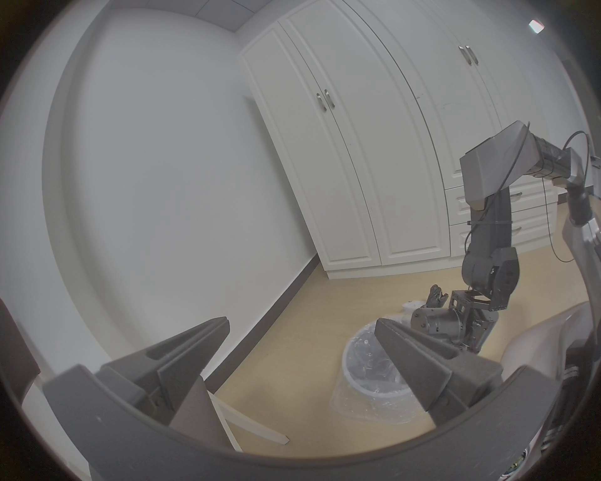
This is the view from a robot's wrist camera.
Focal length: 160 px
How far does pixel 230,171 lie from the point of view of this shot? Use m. 0.850 m.
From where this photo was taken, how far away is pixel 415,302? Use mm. 576 mm.
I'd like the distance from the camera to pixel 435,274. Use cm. 73.3 cm.
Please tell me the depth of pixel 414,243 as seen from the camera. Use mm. 763 mm.
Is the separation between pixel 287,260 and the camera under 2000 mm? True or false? True.
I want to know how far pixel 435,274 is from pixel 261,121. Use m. 1.631 m.
